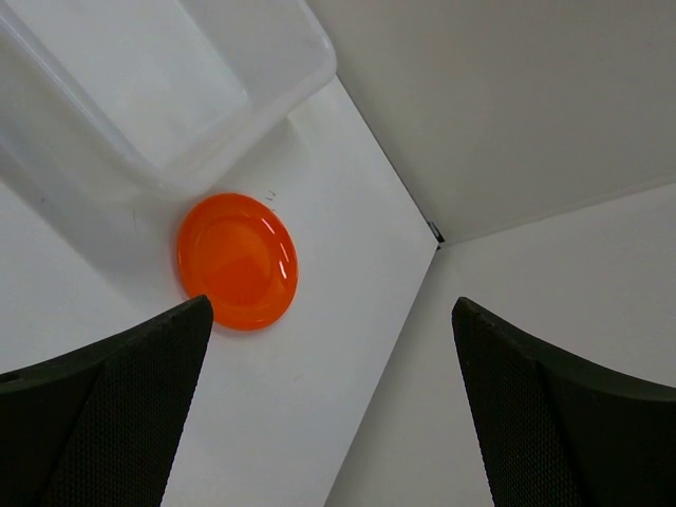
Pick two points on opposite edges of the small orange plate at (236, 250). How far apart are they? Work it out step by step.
Physical span ≈ 14.9 cm
Edges: (189, 213), (287, 308)
Span in pixels = √((287 - 189)² + (308 - 213)²) = 136 px
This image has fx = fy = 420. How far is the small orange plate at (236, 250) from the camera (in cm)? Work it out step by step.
Distance = focal length × physical span / span in pixels = 420 × 14.9 / 136 = 46.0 cm
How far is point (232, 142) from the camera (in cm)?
33.6
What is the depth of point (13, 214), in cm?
31.8
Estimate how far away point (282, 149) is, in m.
0.55
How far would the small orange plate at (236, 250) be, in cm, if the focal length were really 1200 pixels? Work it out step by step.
Distance = focal length × physical span / span in pixels = 1200 × 14.9 / 136 = 131.5 cm
